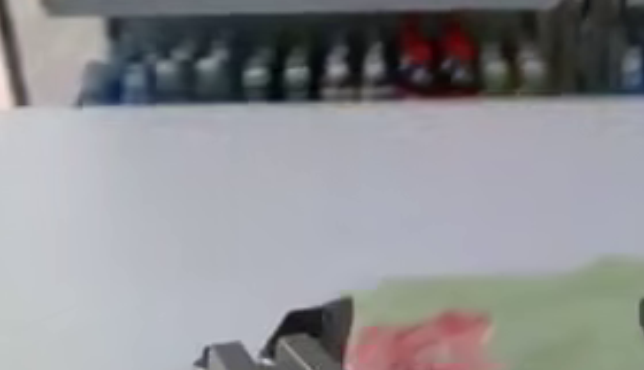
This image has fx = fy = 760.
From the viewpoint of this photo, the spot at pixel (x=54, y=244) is 39.2cm away.
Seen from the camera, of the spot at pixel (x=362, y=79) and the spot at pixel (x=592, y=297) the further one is the spot at pixel (x=362, y=79).
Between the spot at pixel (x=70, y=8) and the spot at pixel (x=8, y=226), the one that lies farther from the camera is the spot at pixel (x=70, y=8).
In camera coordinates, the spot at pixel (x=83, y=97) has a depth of 143.0cm.
